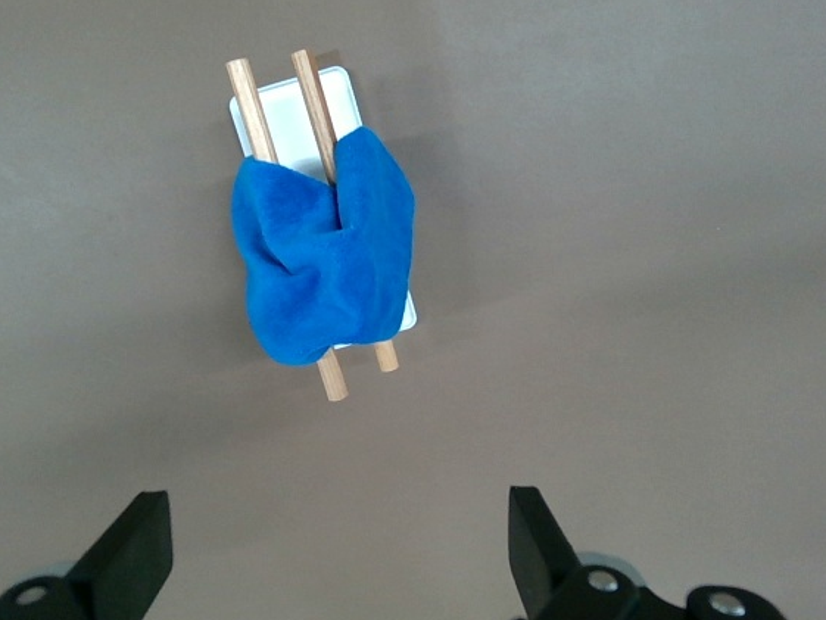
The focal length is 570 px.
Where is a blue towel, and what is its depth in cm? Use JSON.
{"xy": [326, 251], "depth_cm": 34.0}
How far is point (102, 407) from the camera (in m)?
0.537
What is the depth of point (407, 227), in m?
0.450
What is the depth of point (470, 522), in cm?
57.5
